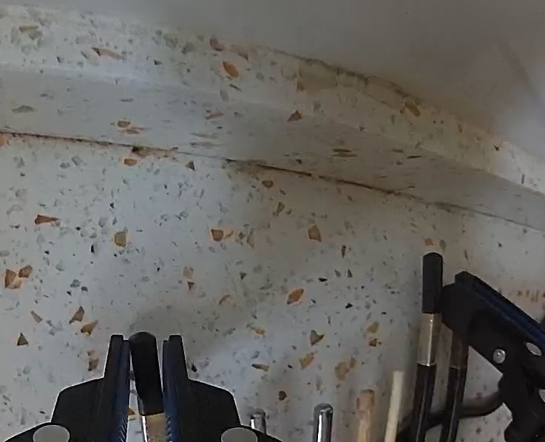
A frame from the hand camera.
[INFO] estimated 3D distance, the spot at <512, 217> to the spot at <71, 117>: 0.209 m
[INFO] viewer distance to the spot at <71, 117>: 0.107 m
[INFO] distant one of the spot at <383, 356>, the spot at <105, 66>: the spot at <383, 356>
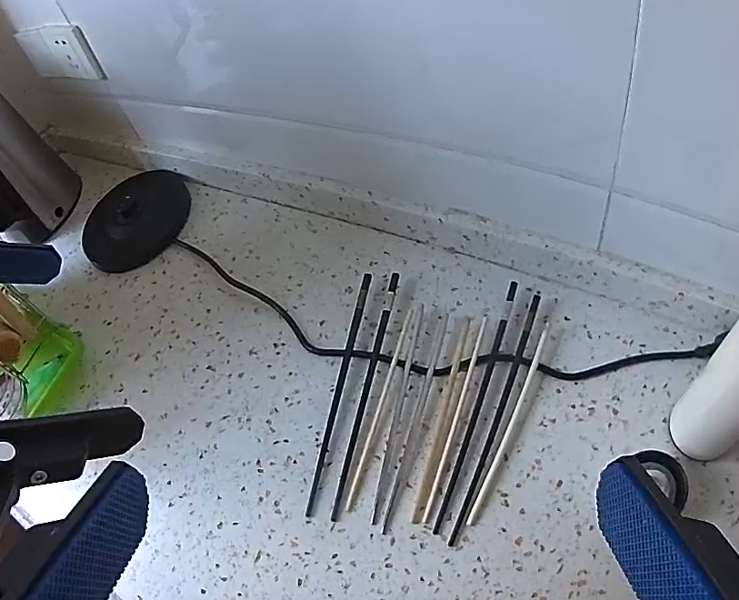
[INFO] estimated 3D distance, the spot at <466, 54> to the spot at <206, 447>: 0.411 m
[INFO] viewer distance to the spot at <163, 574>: 0.444 m
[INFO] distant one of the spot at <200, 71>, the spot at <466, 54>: the spot at <200, 71>
